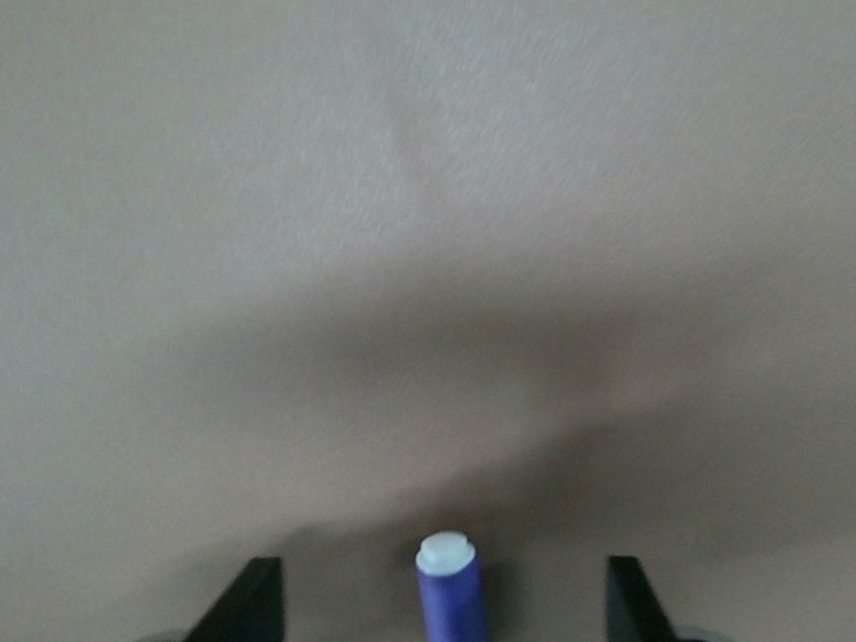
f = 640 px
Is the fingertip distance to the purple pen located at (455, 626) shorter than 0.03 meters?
Yep
